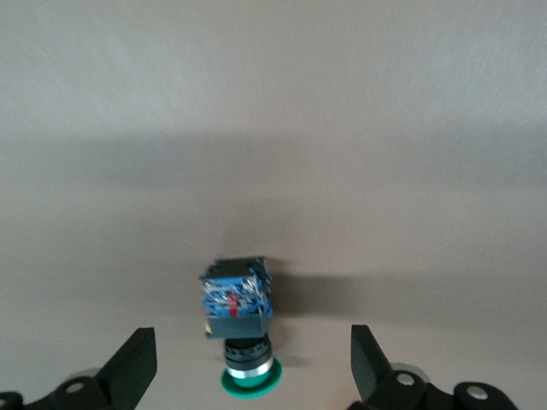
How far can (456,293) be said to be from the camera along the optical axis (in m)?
0.191

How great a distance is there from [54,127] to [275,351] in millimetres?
199

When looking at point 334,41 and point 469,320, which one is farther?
point 469,320

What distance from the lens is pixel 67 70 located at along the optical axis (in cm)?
18.9

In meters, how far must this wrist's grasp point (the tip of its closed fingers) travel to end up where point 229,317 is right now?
0.028

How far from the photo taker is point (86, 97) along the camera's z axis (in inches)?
7.55

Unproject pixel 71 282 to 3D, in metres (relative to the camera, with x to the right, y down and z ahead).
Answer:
(-0.143, 0.051, 0.229)

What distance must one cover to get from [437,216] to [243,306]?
0.118 meters

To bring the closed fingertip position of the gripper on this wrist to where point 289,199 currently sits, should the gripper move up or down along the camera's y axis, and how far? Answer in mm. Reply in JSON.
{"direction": "up", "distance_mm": 68}

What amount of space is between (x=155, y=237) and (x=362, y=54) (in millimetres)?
161

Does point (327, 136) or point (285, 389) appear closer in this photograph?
point (327, 136)

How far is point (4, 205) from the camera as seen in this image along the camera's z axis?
0.220m

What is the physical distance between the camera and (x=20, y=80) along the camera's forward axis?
0.195 metres

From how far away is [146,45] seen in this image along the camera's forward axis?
7.05 inches

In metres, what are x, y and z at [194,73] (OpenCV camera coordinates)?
(-0.044, -0.073, 0.179)

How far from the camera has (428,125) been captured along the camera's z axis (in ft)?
0.555

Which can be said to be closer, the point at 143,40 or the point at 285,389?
the point at 143,40

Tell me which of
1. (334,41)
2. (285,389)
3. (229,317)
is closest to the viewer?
(334,41)

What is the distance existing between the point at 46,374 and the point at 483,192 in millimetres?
330

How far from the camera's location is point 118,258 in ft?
0.718

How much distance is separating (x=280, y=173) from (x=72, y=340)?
20.1 centimetres

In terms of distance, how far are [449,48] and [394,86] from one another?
0.030m

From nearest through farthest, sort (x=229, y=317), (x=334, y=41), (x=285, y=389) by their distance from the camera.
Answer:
1. (x=334, y=41)
2. (x=229, y=317)
3. (x=285, y=389)

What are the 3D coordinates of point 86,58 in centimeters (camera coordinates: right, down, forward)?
(-10.7, -8.5, 18.6)

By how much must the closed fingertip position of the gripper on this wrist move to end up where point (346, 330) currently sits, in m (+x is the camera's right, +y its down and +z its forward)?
(0.055, 0.015, 0.045)

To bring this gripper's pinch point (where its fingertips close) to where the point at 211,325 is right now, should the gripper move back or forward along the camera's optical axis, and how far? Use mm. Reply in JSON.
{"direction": "forward", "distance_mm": 26}

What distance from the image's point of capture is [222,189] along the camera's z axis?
0.196 m
